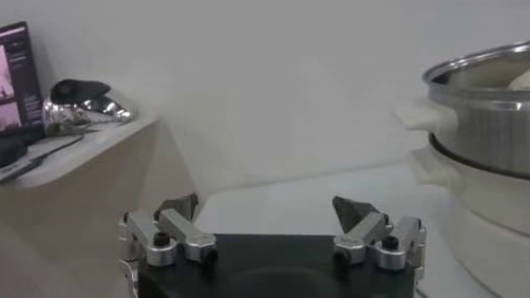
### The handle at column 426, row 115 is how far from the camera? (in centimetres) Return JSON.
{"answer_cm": 33.0}

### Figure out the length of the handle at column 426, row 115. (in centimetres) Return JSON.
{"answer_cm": 6.4}

